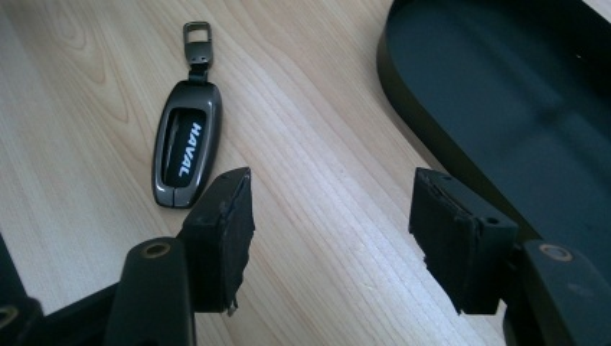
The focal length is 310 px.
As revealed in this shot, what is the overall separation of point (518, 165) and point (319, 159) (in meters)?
0.14

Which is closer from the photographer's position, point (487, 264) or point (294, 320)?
point (487, 264)

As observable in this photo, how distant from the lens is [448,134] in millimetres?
201

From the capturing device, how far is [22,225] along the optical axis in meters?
0.20

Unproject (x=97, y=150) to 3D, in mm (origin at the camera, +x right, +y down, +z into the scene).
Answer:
(-145, -15, 217)

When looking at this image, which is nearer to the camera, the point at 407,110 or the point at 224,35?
the point at 407,110

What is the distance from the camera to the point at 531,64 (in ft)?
0.81

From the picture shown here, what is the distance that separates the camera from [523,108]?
23.6cm

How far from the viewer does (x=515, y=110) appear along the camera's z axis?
235mm

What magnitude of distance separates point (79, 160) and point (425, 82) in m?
0.26

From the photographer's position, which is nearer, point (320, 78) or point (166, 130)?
point (166, 130)

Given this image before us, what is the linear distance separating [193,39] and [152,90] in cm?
5.2

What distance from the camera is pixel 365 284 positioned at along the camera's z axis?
0.20 meters

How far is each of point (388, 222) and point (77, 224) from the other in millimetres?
204

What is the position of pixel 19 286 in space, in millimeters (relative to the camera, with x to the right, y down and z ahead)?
(-175, 70, 191)

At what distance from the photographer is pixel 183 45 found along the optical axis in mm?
244

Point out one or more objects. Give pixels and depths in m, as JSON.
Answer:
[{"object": "fob", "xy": [186, 147], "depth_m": 0.208}]

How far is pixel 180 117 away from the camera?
0.21 m
